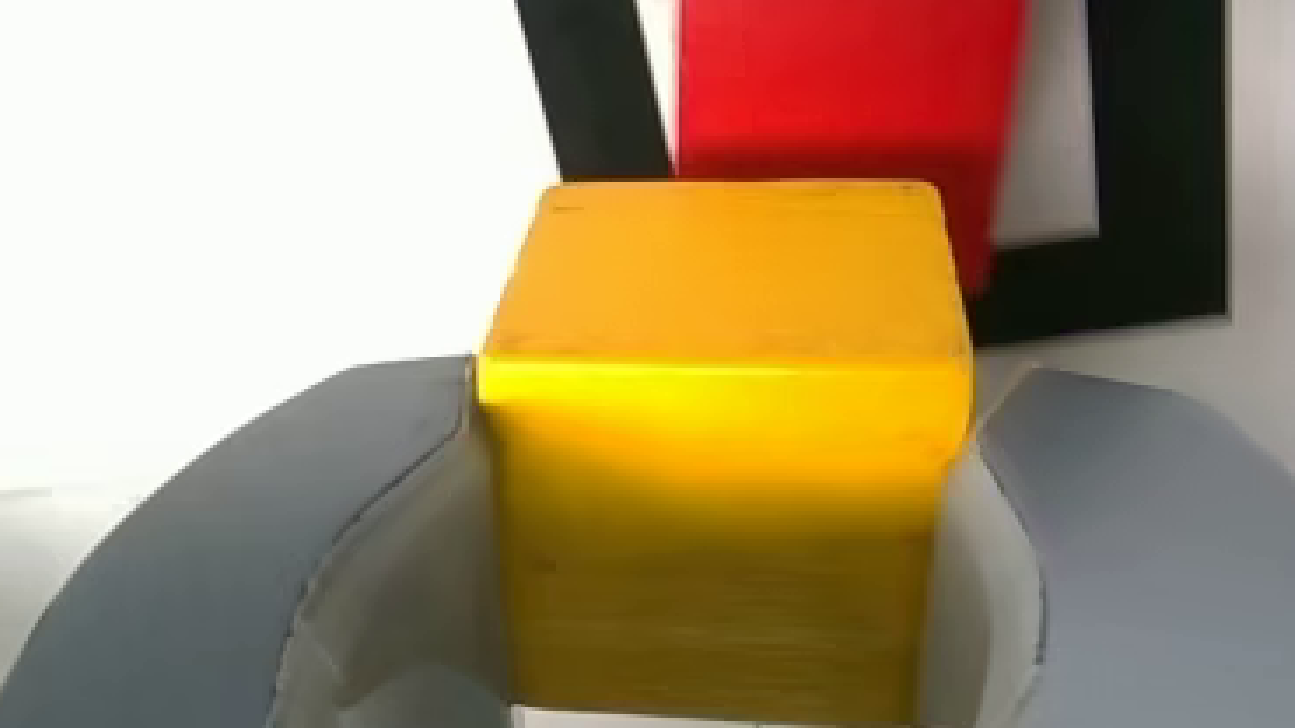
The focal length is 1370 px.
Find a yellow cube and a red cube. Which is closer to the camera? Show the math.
Yellow cube: at (729, 365), depth ≈ 10.6 cm
Red cube: at (845, 33), depth ≈ 16.1 cm
Depths: 10.6 < 16.1
Answer: yellow cube
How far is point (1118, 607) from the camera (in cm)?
7.8
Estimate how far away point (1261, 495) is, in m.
0.09
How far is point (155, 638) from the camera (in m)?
0.09
